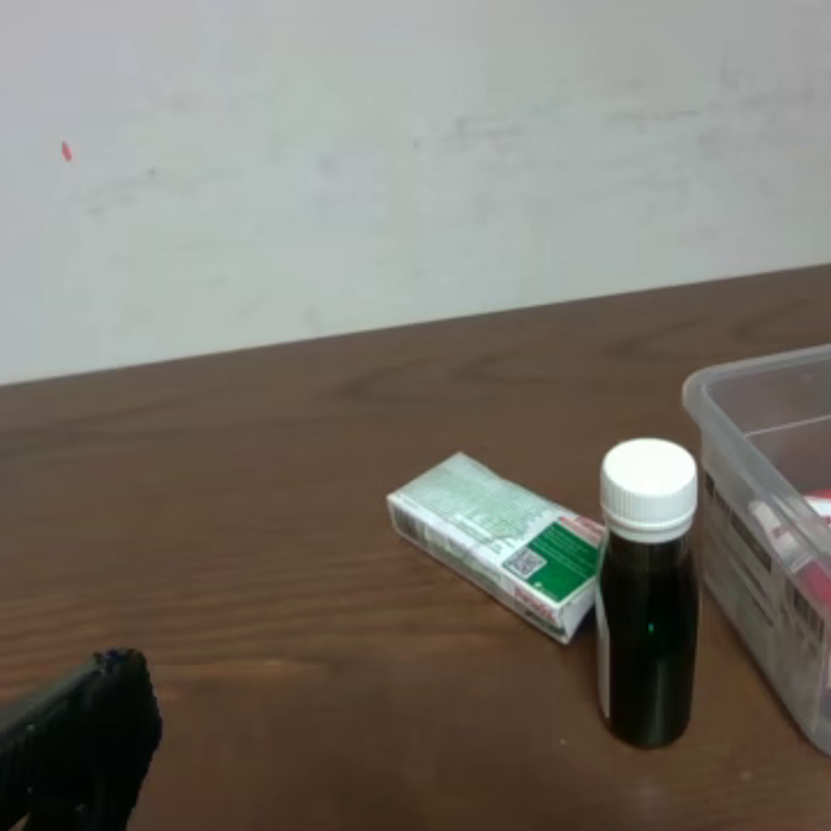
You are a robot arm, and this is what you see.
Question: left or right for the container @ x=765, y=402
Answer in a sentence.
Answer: With the gripper as reference, the container @ x=765, y=402 sits to the right.

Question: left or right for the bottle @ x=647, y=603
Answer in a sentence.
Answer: With the gripper as reference, the bottle @ x=647, y=603 sits to the right.

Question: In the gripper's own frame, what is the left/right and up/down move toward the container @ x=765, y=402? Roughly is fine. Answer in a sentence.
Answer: The in-plane displacement from the gripper axis to the container @ x=765, y=402 amounts to 0.12 metres right and 0.06 metres down.

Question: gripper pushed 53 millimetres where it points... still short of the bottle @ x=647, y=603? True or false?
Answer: True

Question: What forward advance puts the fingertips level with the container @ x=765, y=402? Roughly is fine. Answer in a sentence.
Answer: In the pointing direction, the distance still to close between the jaws and the container @ x=765, y=402 is 0.22 metres.

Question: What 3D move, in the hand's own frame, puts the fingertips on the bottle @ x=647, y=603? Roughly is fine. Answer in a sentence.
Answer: The fingertips will meet the bottle @ x=647, y=603 after a gripper-frame move of 0.05 metres right, 0.09 metres down and 0.12 metres forward.

